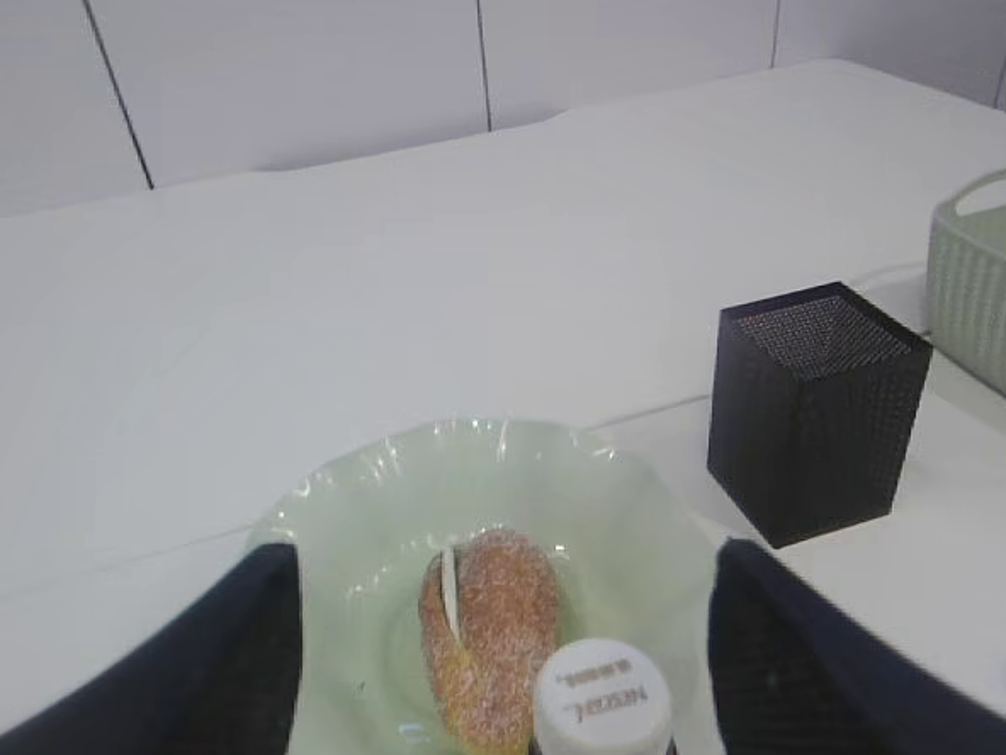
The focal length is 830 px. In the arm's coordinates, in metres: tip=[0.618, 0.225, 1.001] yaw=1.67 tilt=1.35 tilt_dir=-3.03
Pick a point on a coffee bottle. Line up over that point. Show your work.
Coffee bottle: at (604, 733)
Spot straight below the gripper: below the image
Offset right in the image ≈ 0.019 m
Offset up in the image ≈ 0.028 m
Image right, in the arm's axes = (cos(yaw), sin(yaw)) = (cos(1.67), sin(1.67)) = (-0.099, 0.995)
Image up, in the arm's axes = (-sin(yaw), cos(yaw)) = (-0.995, -0.099)
Move = offset right × image right + offset up × image up = 0.019 × (-0.099, 0.995) + 0.028 × (-0.995, -0.099) = (-0.030, 0.016) m
Target = tip + move = (0.618, 0.225) + (-0.030, 0.016) = (0.588, 0.241) m
Distance to move = √((-0.030)² + 0.016²) = 0.034 m
Already lined up (within 0.02 m)? 0.034 ≥ 0.02, so no
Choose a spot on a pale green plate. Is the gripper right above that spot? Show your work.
Pale green plate: at (626, 546)
Spot straight below the gripper: below the image
Offset right in the image ≈ 0.053 m
Offset up in the image ≈ 0.216 m
Image right, in the arm's axes = (cos(yaw), sin(yaw)) = (cos(1.67), sin(1.67)) = (-0.099, 0.995)
Image up, in the arm's axes = (-sin(yaw), cos(yaw)) = (-0.995, -0.099)
Move = offset right × image right + offset up × image up = 0.053 × (-0.099, 0.995) + 0.216 × (-0.995, -0.099) = (-0.220, 0.031) m
Target = tip + move = (0.618, 0.225) + (-0.220, 0.031) = (0.398, 0.256) m
Distance to move = √((-0.220)² + 0.031²) = 0.222 m
Lined up (within 0.02 m)? 0.222 ≥ 0.02, so no
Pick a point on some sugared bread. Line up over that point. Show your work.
Sugared bread: at (488, 638)
Spot straight below the gripper: below the image
Offset right in the image ≈ -0.013 m
Offset up in the image ≈ 0.139 m
Image right, in the arm's axes = (cos(yaw), sin(yaw)) = (cos(1.67), sin(1.67)) = (-0.099, 0.995)
Image up, in the arm's axes = (-sin(yaw), cos(yaw)) = (-0.995, -0.099)
Move = offset right × image right + offset up × image up = -0.013 × (-0.099, 0.995) + 0.139 × (-0.995, -0.099) = (-0.137, -0.027) m
Target = tip + move = (0.618, 0.225) + (-0.137, -0.027) = (0.481, 0.198) m
Distance to move = √((-0.137)² + (-0.027)²) = 0.140 m
Already lined up (within 0.02 m)? 0.140 ≥ 0.02, so no
